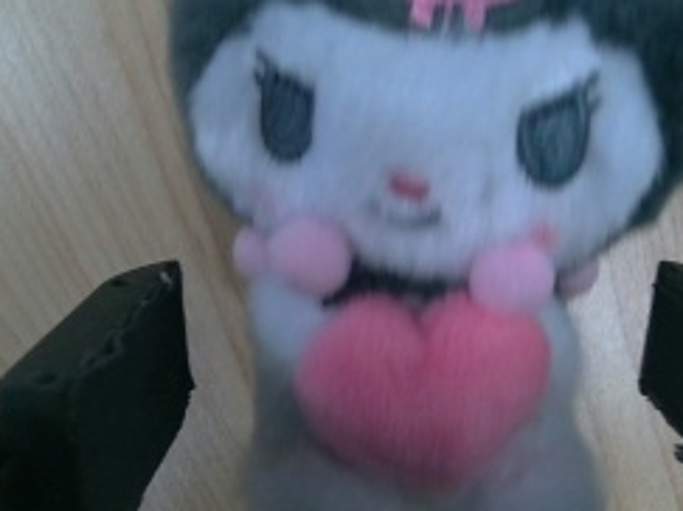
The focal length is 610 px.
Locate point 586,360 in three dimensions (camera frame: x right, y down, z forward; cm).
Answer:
(5.1, 2.2, 12.6)

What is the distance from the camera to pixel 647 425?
0.423 feet

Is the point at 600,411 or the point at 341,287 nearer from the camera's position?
the point at 341,287

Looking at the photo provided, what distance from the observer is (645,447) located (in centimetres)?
13.0

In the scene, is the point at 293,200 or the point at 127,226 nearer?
the point at 293,200

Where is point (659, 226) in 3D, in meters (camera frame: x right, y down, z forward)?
(0.064, -0.006, 0.120)

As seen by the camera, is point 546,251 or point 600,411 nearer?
point 546,251

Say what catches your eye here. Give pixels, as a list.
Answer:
- plush toy (420, 248)
- pink heart (420, 380)

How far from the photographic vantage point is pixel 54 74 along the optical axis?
113mm

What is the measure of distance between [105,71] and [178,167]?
0.070ft

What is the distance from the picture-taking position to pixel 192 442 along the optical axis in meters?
0.129

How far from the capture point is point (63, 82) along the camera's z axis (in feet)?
0.372

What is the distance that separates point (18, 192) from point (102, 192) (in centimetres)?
1.6

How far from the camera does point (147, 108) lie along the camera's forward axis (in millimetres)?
115

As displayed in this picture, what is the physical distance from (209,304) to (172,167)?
0.028 m

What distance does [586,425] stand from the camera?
0.129 meters

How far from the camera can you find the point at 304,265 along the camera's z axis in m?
0.071

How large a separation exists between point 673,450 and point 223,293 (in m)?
0.102
